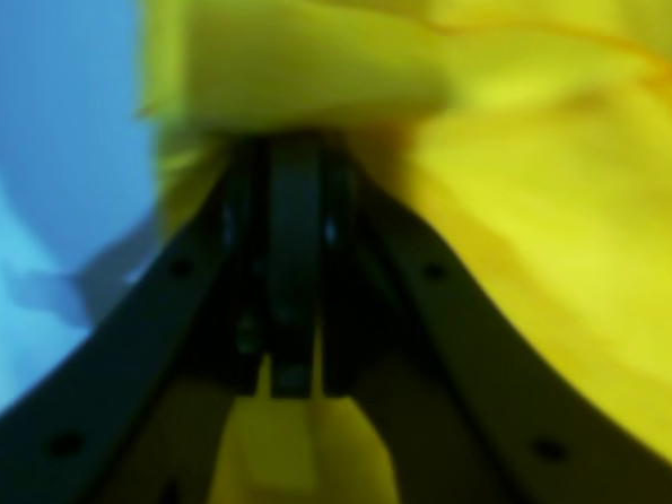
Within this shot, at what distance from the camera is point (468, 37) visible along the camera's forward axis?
0.113 metres

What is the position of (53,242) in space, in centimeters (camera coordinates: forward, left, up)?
(16.5, 7.7, 0.3)

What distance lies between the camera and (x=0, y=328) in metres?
0.183

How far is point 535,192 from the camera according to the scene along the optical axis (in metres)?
0.124

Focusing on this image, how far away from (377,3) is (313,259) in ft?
0.179

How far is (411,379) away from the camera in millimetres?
77

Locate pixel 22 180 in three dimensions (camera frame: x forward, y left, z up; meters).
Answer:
(0.159, 0.083, 0.019)

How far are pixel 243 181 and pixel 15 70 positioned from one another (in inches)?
3.48

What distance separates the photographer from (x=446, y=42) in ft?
0.373

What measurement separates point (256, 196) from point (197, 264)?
0.056 feet

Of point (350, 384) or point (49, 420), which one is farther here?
point (350, 384)

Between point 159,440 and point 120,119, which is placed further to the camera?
point 120,119

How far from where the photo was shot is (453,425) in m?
0.066

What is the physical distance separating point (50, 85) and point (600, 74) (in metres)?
0.122

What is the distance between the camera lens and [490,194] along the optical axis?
12.5cm

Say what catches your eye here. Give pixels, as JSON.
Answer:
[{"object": "t-shirt", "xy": [595, 249]}]

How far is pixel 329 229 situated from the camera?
93 mm

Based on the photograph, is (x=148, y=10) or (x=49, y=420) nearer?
(x=49, y=420)
